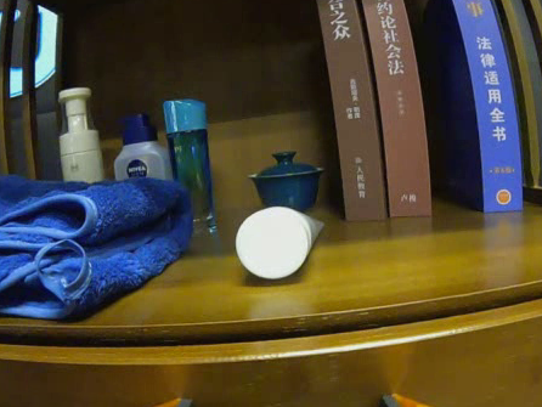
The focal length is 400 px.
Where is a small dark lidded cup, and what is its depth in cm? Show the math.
Location: (287, 181)
Endpoints: (251, 176), (318, 185)
Apparent size = √((318 − 251)² + (185 − 176)²) = 68 px
Physical size ≈ 6.5 cm
Distance from the camera = focal length × physical size / apparent size = 400 × 6.5 / 68 = 38.2 cm
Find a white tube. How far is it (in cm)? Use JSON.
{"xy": [276, 241], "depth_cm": 20.0}
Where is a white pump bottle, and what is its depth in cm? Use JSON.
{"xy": [79, 136], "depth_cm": 35.5}
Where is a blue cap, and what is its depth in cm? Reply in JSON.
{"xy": [137, 128], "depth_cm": 37.7}
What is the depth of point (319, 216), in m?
0.368
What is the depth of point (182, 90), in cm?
46.5
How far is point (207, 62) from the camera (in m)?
0.455
